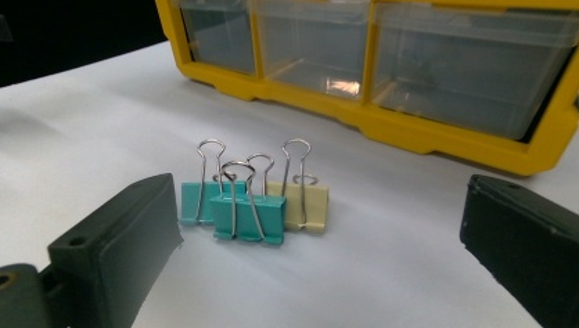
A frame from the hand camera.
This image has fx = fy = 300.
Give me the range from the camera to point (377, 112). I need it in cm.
Roughly 25.1 cm from the viewpoint.
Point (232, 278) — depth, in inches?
6.4 in, roughly.
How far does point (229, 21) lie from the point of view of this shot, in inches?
Roughly 12.4 in from the viewpoint.
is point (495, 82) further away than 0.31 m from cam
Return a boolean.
False
